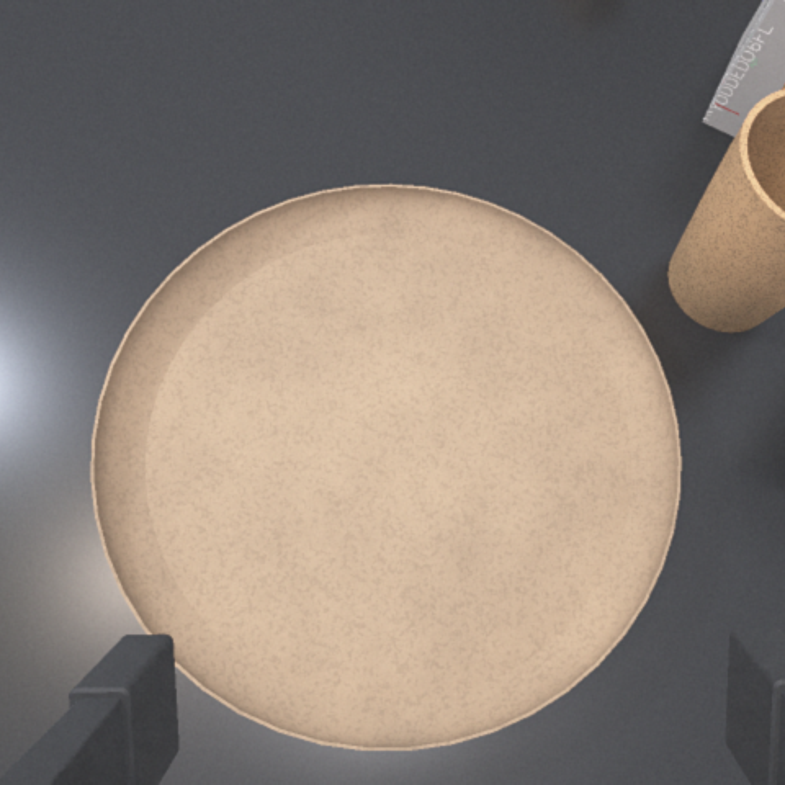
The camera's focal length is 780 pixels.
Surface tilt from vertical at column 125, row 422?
53 degrees.
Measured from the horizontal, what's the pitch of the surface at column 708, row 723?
0 degrees.
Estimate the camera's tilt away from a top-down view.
20 degrees.
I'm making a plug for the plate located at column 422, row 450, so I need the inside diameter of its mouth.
22 cm.
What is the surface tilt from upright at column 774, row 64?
0 degrees.
